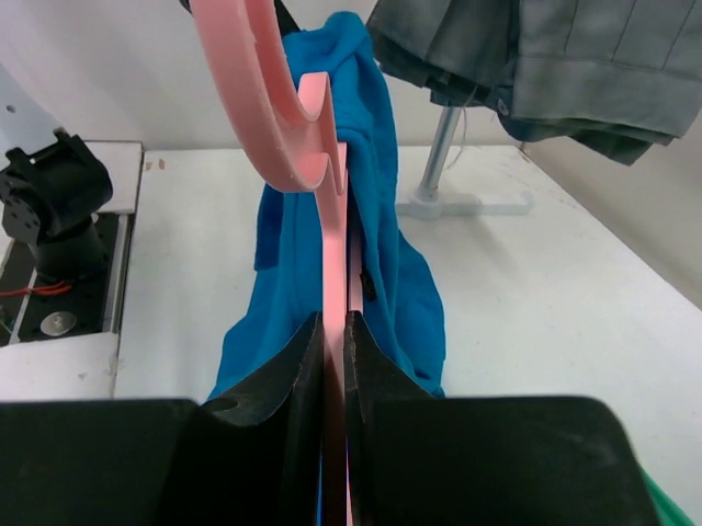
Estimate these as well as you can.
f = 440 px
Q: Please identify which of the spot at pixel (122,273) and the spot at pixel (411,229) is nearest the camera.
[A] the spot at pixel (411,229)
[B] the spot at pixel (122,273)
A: [B] the spot at pixel (122,273)
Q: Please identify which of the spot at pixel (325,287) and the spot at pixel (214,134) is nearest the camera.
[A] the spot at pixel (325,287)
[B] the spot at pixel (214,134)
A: [A] the spot at pixel (325,287)
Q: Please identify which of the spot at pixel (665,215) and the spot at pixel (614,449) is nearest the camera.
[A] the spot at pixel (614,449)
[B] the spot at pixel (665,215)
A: [A] the spot at pixel (614,449)
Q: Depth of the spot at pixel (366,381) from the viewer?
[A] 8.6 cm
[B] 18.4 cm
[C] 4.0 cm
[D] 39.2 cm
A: [A] 8.6 cm
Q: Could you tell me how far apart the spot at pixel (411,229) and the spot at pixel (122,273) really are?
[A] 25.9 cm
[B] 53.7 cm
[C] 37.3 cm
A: [C] 37.3 cm
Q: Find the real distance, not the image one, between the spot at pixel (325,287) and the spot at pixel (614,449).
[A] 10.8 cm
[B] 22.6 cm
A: [A] 10.8 cm
